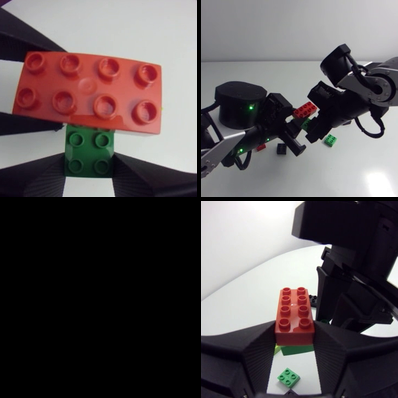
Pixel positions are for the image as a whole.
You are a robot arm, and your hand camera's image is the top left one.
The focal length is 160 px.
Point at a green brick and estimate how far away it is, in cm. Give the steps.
Position in the image: (91, 148)
Edge pixels: (65, 150), (113, 153)
Size in pixels = √((113 - 65)² + (153 - 150)²) = 48 px
Real size ≈ 3.0 cm
Depth = focal length × real size / size in pixels = 160 × 3.0 / 48 = 10.0 cm
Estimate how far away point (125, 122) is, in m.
0.059
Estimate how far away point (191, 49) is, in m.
0.292
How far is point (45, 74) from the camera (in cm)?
6.4
